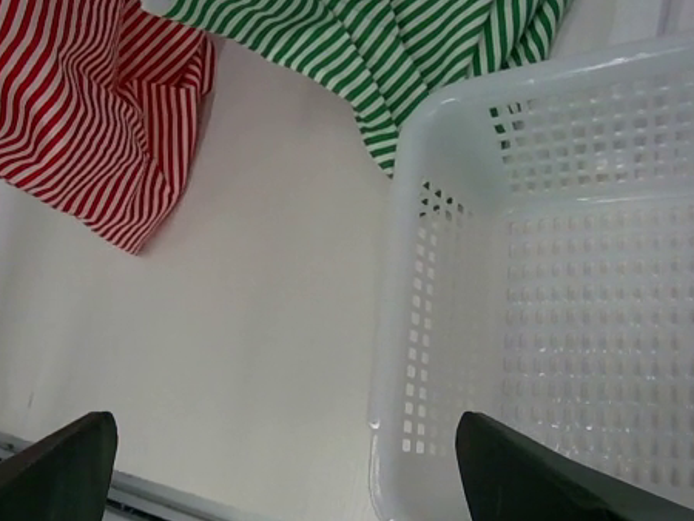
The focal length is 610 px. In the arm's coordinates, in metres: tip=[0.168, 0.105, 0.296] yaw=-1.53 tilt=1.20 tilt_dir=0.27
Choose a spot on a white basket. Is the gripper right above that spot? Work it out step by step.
White basket: pixel (582, 290)
Going straight down, the gripper lands at: (514, 473)
Gap right in the picture ≈ 0.055 m
Gap up in the picture ≈ 0.114 m
Picture right, in the arm's axes = (cos(yaw), sin(yaw)) = (cos(-1.53), sin(-1.53)) = (0.041, -0.999)
Picture up, in the arm's axes = (-sin(yaw), cos(yaw)) = (0.999, 0.041)
Move = gap right × picture right + gap up × picture up = 0.055 × (0.041, -0.999) + 0.114 × (0.999, 0.041) = (0.116, -0.050) m
Goal = tip + move = (0.168, 0.105) + (0.116, -0.050) = (0.284, 0.055) m
Distance to move = √(0.116² + (-0.050)²) = 0.126 m
Lined up (within 0.02 m)? 0.126 ≥ 0.02, so no
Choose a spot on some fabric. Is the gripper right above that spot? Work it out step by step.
Fabric: pixel (383, 34)
Going straight down, the gripper lands at: (514, 473)
Gap right in the picture ≈ -0.035 m
Gap up in the picture ≈ 0.284 m
Picture right, in the arm's axes = (cos(yaw), sin(yaw)) = (cos(-1.53), sin(-1.53)) = (0.041, -0.999)
Picture up, in the arm's axes = (-sin(yaw), cos(yaw)) = (0.999, 0.041)
Move = gap right × picture right + gap up × picture up = -0.035 × (0.041, -0.999) + 0.284 × (0.999, 0.041) = (0.282, 0.047) m
Goal = tip + move = (0.168, 0.105) + (0.282, 0.047) = (0.450, 0.152) m
Distance to move = √(0.282² + 0.047²) = 0.286 m
Lined up (within 0.02 m)? 0.286 ≥ 0.02, so no
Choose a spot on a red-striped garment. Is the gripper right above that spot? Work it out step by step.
Red-striped garment: pixel (36, 70)
Going straight down, the gripper lands at: (514, 473)
Gap right in the picture ≈ -0.251 m
Gap up in the picture ≈ 0.274 m
Picture right, in the arm's axes = (cos(yaw), sin(yaw)) = (cos(-1.53), sin(-1.53)) = (0.041, -0.999)
Picture up, in the arm's axes = (-sin(yaw), cos(yaw)) = (0.999, 0.041)
Move = gap right × picture right + gap up × picture up = -0.251 × (0.041, -0.999) + 0.274 × (0.999, 0.041) = (0.263, 0.262) m
Goal = tip + move = (0.168, 0.105) + (0.263, 0.262) = (0.431, 0.367) m
Distance to move = √(0.263² + 0.262²) = 0.371 m
Lined up (within 0.02 m)? 0.371 ≥ 0.02, so no
